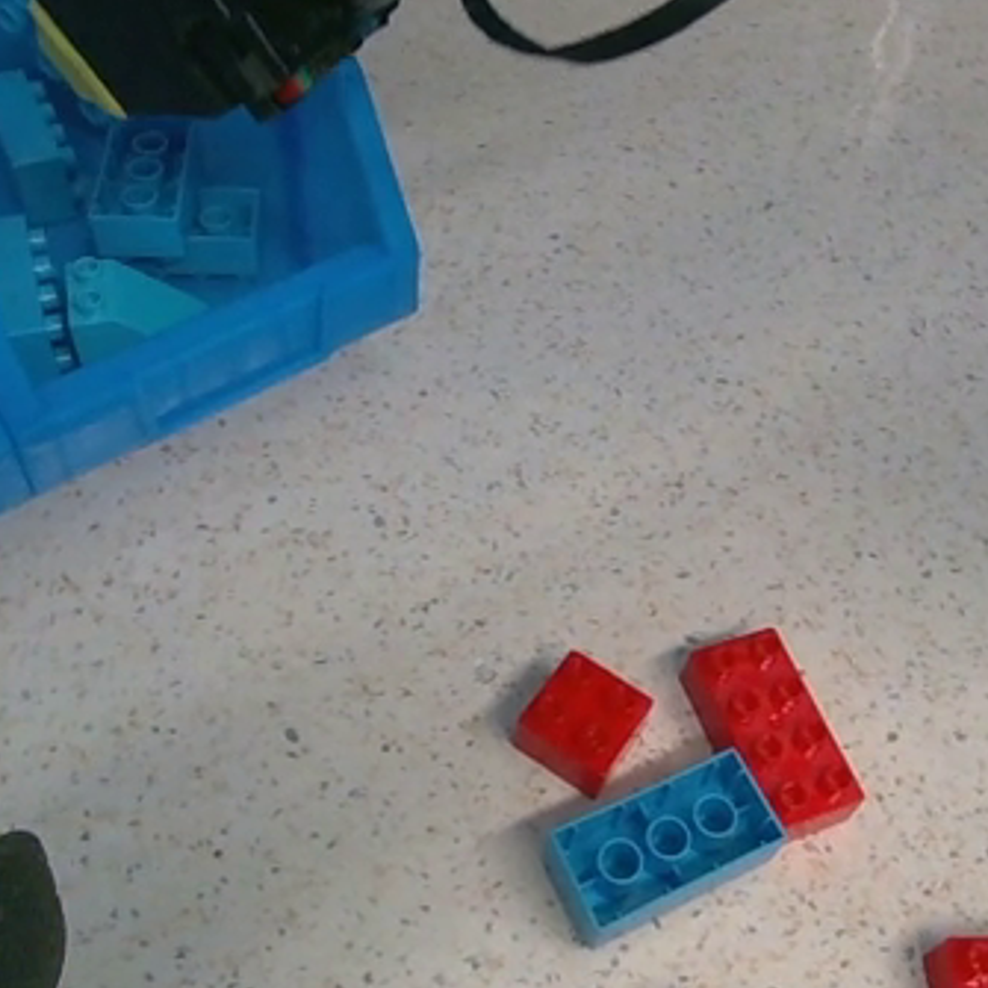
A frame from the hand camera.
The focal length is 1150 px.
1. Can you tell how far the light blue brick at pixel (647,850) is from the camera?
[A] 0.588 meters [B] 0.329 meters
[B]
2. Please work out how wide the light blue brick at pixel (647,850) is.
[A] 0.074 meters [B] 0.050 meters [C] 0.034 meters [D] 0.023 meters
[C]
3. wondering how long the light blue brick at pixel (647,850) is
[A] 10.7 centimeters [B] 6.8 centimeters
[B]
